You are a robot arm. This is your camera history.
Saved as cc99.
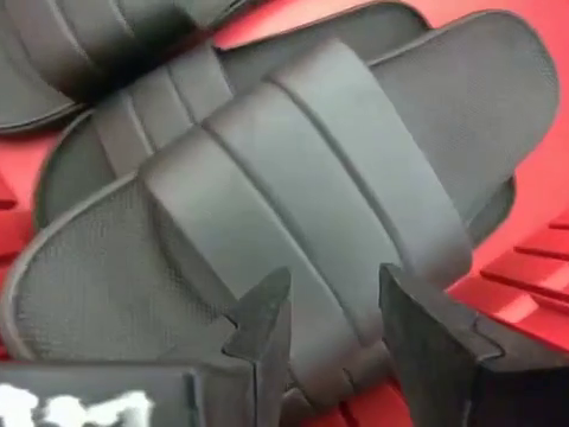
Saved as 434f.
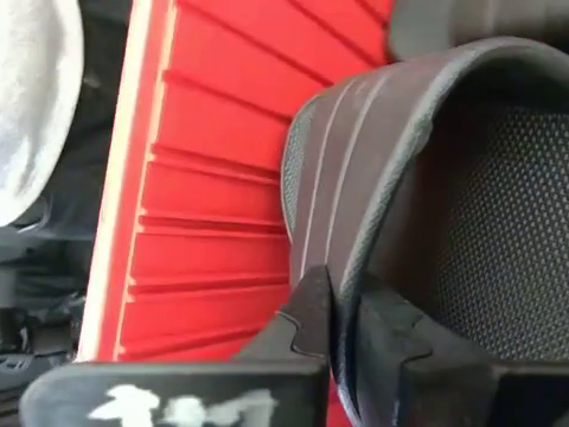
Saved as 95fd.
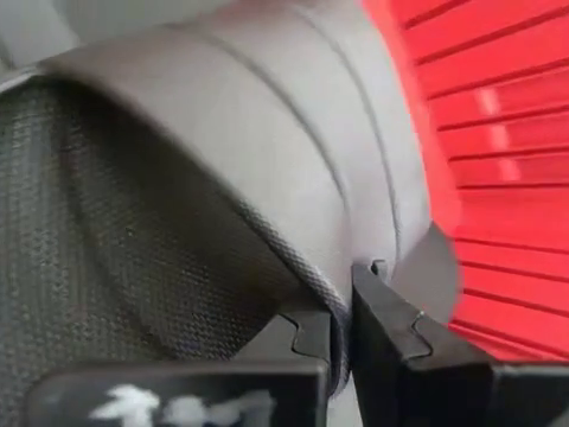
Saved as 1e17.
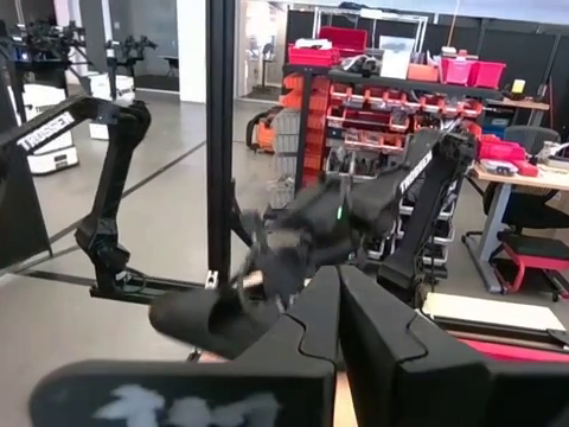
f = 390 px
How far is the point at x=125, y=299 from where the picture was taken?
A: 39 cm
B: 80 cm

B

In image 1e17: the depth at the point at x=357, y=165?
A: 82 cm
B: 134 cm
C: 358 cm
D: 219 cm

D

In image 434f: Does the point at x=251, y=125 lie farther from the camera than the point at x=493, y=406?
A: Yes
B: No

A

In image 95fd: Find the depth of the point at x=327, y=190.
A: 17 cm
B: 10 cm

B

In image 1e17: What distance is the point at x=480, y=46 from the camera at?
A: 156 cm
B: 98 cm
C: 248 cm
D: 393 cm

D

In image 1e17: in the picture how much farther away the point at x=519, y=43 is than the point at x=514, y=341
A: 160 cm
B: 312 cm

B

